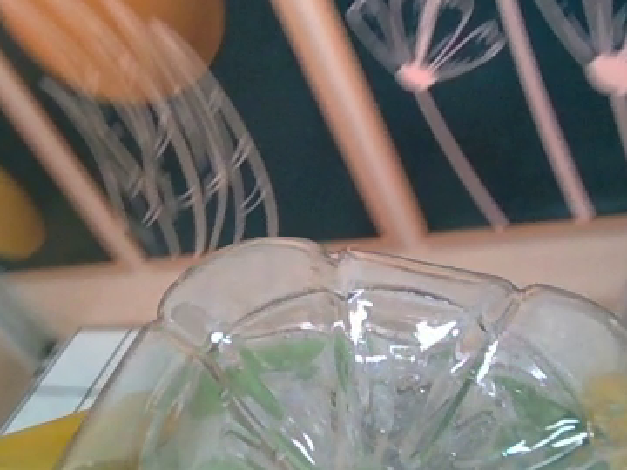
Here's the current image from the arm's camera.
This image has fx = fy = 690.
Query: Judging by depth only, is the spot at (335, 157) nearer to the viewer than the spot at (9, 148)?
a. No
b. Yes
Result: b
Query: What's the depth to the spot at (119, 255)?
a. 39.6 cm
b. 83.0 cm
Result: b
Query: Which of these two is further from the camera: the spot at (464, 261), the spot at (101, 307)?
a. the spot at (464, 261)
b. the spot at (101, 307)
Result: b
